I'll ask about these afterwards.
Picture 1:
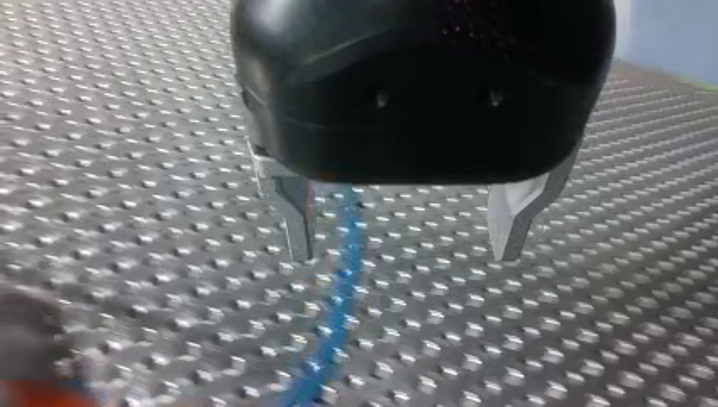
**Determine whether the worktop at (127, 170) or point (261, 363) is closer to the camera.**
point (261, 363)

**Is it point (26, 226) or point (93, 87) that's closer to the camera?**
point (26, 226)

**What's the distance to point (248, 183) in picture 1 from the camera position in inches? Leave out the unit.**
12.3

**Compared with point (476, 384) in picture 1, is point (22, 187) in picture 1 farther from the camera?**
yep

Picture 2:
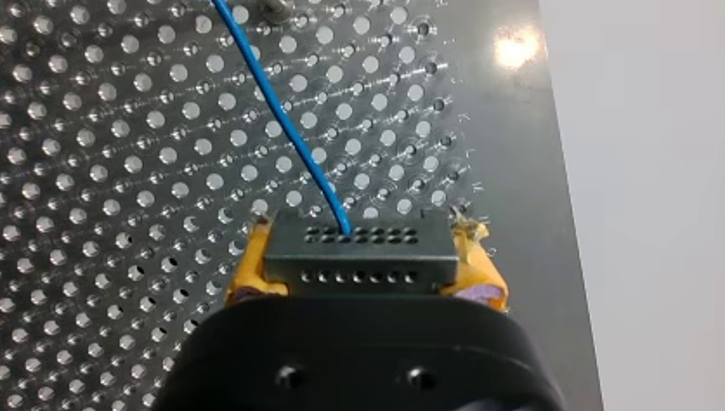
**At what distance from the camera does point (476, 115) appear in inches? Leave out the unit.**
12.5

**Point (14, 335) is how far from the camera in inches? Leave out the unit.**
12.3

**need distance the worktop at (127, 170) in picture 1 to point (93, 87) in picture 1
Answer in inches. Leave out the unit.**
3.9

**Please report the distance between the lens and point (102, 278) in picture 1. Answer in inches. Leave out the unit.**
9.6

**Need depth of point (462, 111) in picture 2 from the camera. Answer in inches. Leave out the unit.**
12.4

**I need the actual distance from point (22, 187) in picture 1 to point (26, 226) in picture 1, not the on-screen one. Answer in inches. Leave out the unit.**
1.2

